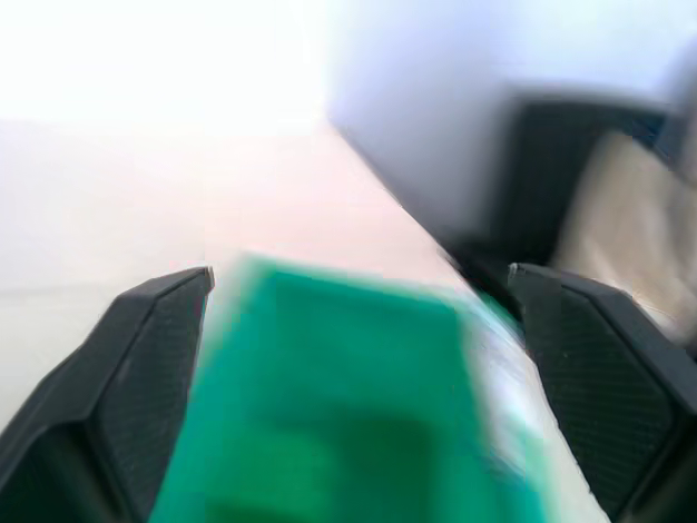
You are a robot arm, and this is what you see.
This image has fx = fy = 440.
- estimated depth of the surface at column 506, row 87 (centimeters): 81.2
- point-to-point distance the surface at column 184, row 314–the surface at column 506, row 87 (centimeters): 86.2
- the surface at column 624, row 45 distance from lens (centimeters): 82.6
